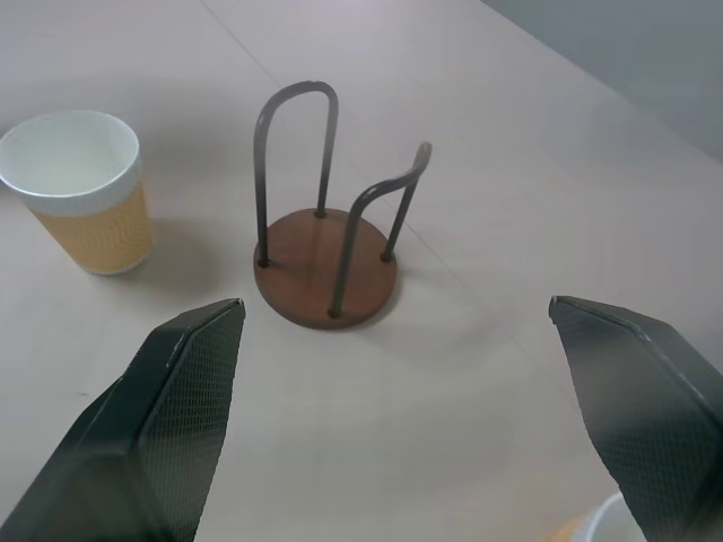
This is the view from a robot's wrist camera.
Between the surface at (508, 298) and the surface at (442, 115), which is nearer the lens?
surface at (508, 298)
Check whether the distance from the camera to the surface at (501, 18) is below 30 centimeters. Return a boolean.
false
Is the camera more than 39 centimeters away from the surface at (298, 341)? Return a boolean.
false
Checking: how far is the surface at (319, 407) from the surface at (438, 333) (centimeters)?
9.9
In this picture, how far from the camera is the surface at (438, 333) (centimeters)?
31.3
